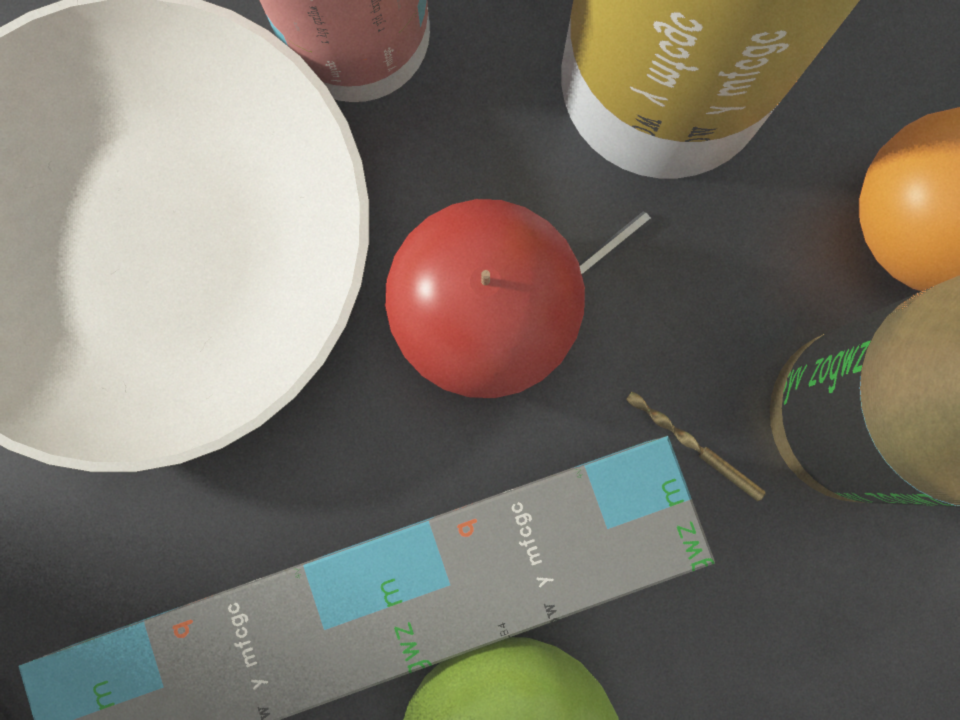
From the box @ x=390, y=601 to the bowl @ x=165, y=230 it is 154 millimetres.
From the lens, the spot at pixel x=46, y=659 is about 308 millimetres away.
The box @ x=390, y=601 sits 310 millimetres from the camera.
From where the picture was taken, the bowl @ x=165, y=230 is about 365 millimetres away.
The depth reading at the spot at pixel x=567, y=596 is 310 millimetres.
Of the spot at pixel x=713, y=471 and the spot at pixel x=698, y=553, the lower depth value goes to the spot at pixel x=698, y=553.
